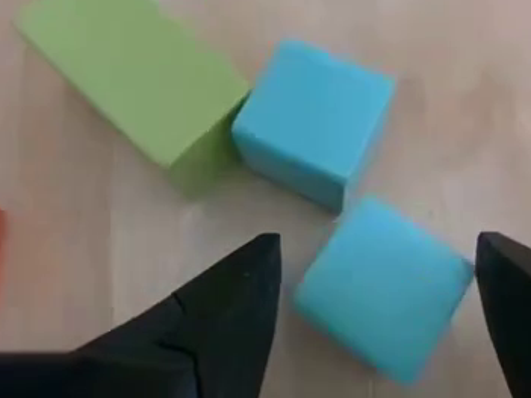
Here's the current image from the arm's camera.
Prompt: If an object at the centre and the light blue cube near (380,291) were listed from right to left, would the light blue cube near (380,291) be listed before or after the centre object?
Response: before

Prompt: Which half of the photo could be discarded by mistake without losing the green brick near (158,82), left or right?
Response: right

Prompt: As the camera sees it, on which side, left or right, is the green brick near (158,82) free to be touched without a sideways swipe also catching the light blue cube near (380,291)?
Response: left

